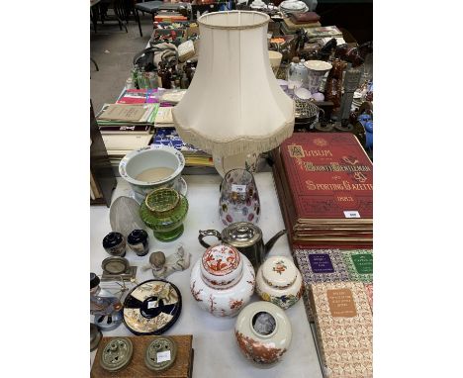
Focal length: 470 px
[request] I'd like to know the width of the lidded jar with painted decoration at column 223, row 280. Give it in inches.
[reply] 6.6 inches
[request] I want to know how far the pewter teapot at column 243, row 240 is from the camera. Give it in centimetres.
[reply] 134.2 centimetres
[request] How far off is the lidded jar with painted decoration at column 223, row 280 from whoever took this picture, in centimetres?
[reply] 120.3 centimetres
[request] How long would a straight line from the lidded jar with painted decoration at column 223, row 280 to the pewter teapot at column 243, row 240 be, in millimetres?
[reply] 173 millimetres
